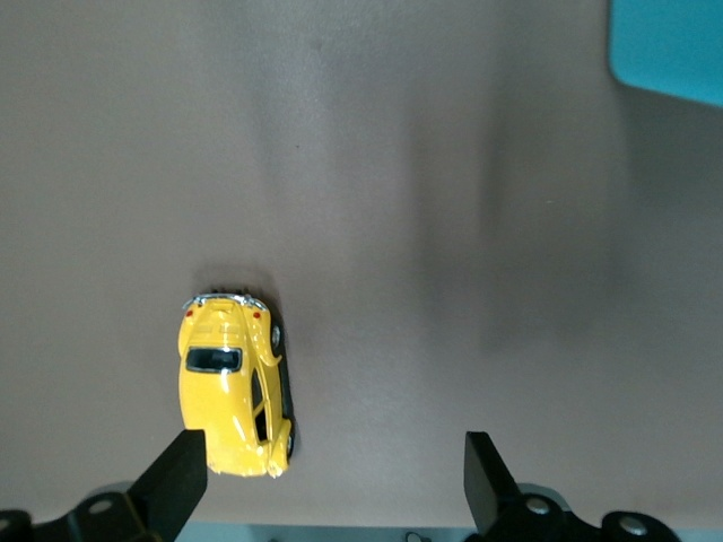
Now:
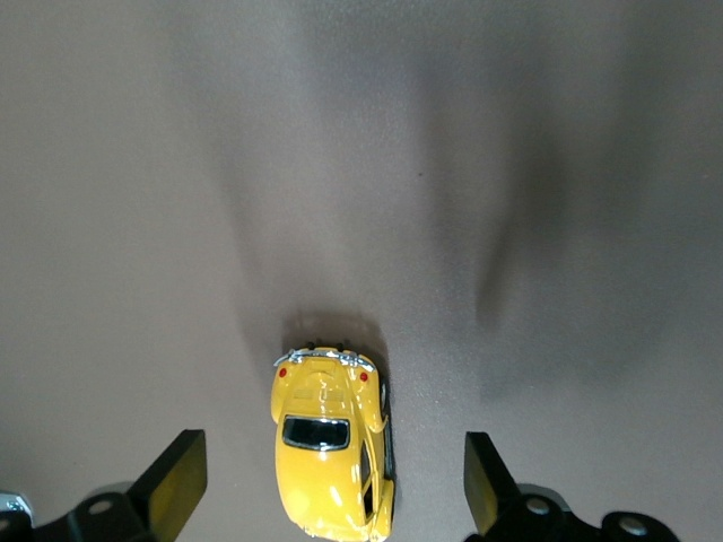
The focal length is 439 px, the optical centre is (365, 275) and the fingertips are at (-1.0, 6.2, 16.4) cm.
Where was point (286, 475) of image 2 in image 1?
[187, 396]
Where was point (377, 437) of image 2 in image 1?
[270, 370]
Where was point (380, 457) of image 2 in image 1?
[273, 391]
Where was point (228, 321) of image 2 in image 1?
[144, 271]
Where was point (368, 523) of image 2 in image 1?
[262, 447]
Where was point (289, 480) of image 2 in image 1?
[190, 400]
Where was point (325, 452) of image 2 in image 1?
[220, 373]
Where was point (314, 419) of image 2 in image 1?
[213, 348]
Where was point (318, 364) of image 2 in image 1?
[218, 305]
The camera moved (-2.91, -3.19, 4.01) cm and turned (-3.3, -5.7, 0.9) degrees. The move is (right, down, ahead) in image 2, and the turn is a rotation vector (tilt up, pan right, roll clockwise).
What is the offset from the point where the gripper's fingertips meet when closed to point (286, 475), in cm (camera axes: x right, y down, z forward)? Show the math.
Match in image 1: (187, 396)
Lens distortion: small
Corrected for the turn = (187, 396) rotated by (3.3, 5.7, -0.9) degrees = (240, 368)
Parallax in y = 368 - 475 = -107 px
Pixels from centre = 368 - 275 = 93 px
Depth = (focal length * move down - pixels from centre * move ahead) / parallax = (439 * (-3.19) - 93 * 4.01) / (-107) = (-1400.41 - 372.93) / (-107) = -1773.34 / (-107) = 16.6 cm
Right of the camera = (x - centre x) * depth / focal length = (286 - 365) * 16.6 / 439 = -3.0 cm
Down from the camera = (y - centre y) * depth / focal length = (475 - 275) * 16.6 / 439 = 7.6 cm
From the fingertips = (right, down, depth) - fingertips = (-3.0, 7.6, 16.6) - (-1.0, 6.2, 16.4) = (-2.0, 1.4, 0.2) cm
Between the fingers? maybe
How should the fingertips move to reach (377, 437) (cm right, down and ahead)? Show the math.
Match in image 1: (270, 370)
Lens distortion: small
Corrected for the turn = (270, 370) rotated by (3.3, 5.7, -0.9) degrees = (317, 344)
Parallax in y = 344 - 437 = -93 px
Pixels from centre = 344 - 275 = 69 px
Depth = (focal length * move down - pixels from centre * move ahead) / parallax = (439 * (-3.19) - 69 * 4.01) / (-93) = (-1400.41 - 276.69) / (-93) = -1677.1 / (-93) = 18.0 cm
Right of the camera = (x - centre x) * depth / focal length = (377 - 365) * 18.0 / 439 = 0.5 cm
Down from the camera = (y - centre y) * depth / focal length = (437 - 275) * 18.0 / 439 = 6.6 cm
From the fingertips = (right, down, depth) - fingertips = (0.5, 6.6, 18.0) - (-1.0, 6.2, 16.4) = (1.5, 0.4, 1.6) cm
Between the fingers? no
